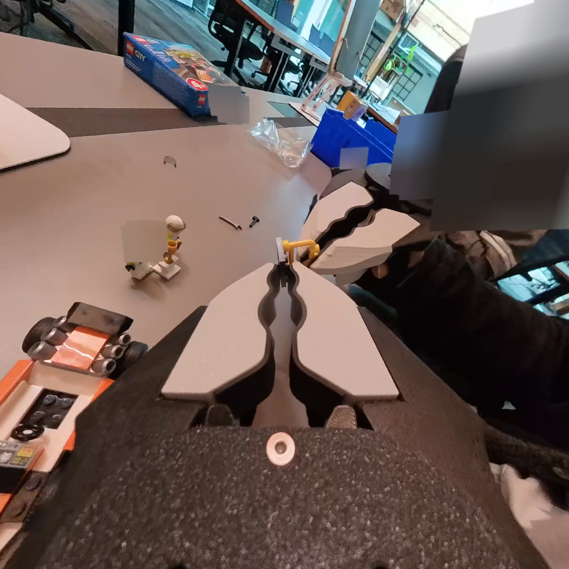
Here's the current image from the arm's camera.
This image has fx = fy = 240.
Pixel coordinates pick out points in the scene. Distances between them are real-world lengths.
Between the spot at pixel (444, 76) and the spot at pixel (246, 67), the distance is 509.6 centimetres.
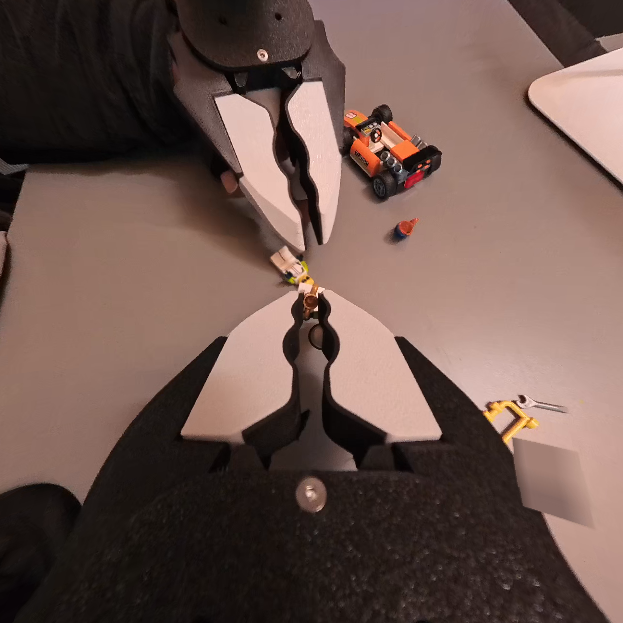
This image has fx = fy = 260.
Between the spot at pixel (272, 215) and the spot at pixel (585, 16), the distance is 43.5 centimetres.
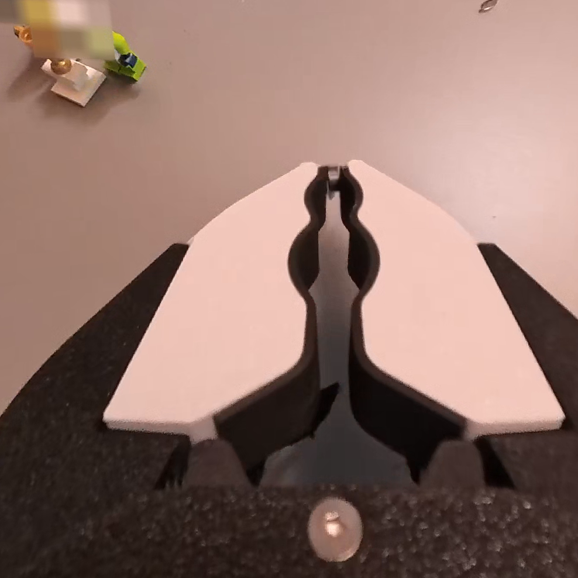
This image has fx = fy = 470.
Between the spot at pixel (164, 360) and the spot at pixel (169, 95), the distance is 14.5 centimetres.
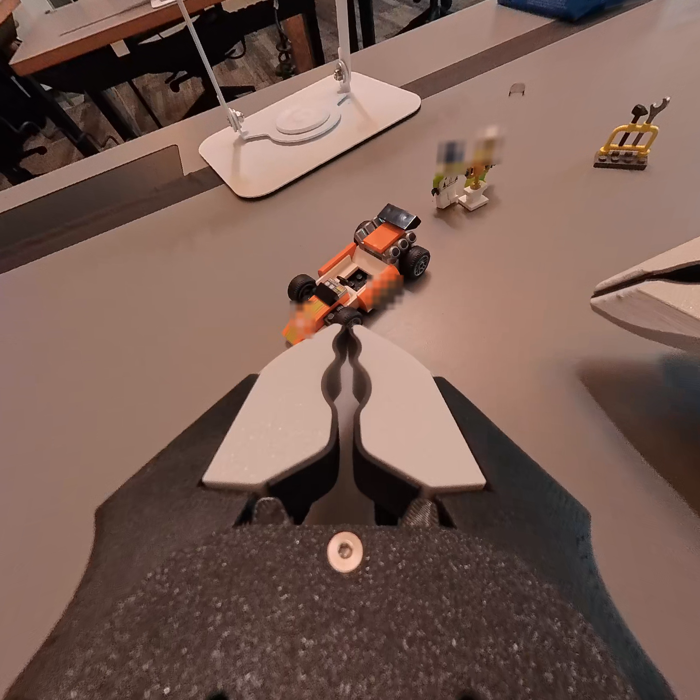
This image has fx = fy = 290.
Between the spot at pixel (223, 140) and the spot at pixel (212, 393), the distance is 32.4 centimetres.
